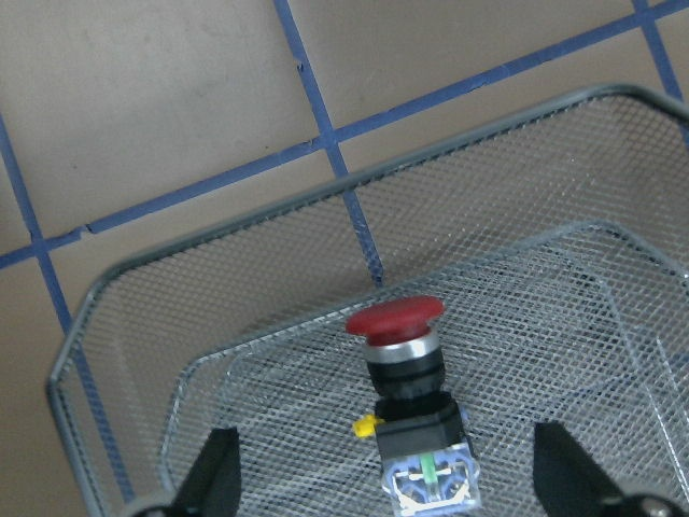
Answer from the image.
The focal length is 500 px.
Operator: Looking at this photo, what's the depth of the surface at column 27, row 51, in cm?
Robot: 38.5cm
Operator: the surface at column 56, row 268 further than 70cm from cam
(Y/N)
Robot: N
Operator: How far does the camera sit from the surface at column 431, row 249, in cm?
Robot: 36.0cm
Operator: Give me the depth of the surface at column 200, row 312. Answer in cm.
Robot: 37.5cm
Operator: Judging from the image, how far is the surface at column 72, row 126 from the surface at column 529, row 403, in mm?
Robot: 388mm
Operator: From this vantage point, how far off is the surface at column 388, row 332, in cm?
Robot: 20.4cm
